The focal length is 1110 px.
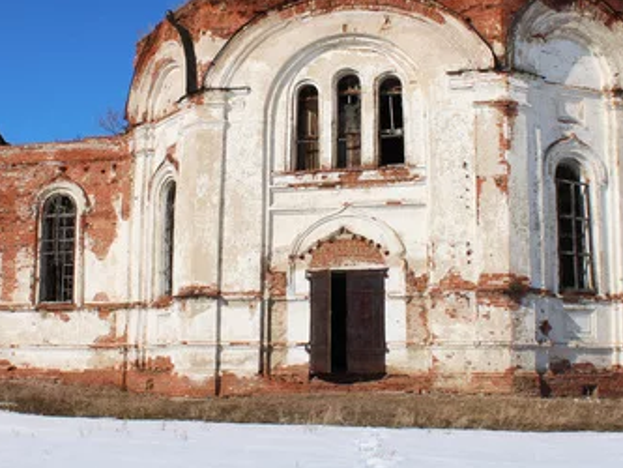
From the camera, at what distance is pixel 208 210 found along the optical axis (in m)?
18.7

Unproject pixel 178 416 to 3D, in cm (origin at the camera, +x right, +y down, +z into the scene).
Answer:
(-175, 241, 1473)

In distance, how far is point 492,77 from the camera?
1784 cm

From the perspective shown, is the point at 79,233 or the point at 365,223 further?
the point at 79,233

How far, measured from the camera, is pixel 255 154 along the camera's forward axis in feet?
61.6

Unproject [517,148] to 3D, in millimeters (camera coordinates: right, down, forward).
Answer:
(3257, -1352, 17789)

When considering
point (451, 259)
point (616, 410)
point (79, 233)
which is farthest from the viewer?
point (79, 233)

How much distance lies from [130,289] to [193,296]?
2639 millimetres

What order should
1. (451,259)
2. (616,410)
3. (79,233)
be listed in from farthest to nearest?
1. (79,233)
2. (451,259)
3. (616,410)

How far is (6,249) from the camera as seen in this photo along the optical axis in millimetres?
21972

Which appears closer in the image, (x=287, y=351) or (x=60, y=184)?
(x=287, y=351)

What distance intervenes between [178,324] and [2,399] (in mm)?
3157

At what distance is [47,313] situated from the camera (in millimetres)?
21450

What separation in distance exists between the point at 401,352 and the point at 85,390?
232 inches

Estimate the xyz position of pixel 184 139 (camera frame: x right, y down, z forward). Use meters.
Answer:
(-2.23, -1.65, 19.37)

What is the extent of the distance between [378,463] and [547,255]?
378 inches

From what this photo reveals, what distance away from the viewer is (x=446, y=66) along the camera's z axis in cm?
1813

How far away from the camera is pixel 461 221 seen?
17.6 m

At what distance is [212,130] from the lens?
62.1 ft

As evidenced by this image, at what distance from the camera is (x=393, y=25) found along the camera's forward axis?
1842 centimetres

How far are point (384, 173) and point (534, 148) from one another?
2430 mm

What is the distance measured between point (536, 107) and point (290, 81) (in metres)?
4.10

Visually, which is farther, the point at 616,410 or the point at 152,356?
the point at 152,356
